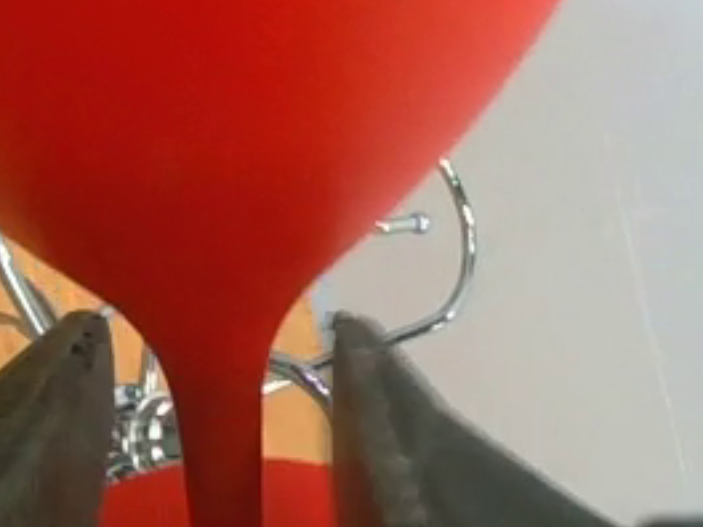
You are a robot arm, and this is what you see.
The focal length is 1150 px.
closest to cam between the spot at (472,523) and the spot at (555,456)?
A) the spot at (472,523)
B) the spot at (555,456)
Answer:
A
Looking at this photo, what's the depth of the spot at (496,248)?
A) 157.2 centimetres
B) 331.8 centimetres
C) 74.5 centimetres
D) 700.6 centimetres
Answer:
C
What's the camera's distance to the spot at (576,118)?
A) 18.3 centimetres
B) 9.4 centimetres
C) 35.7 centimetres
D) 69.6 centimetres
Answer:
D
